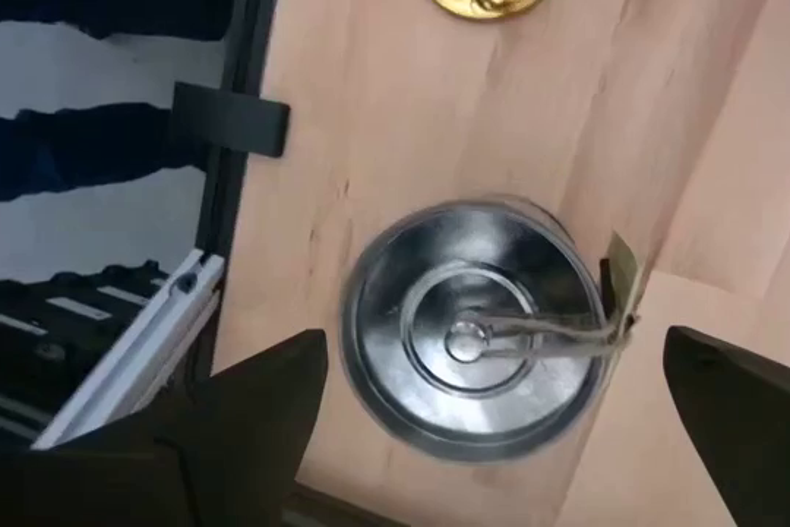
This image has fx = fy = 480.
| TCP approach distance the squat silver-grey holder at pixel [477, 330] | 1.6 cm. |
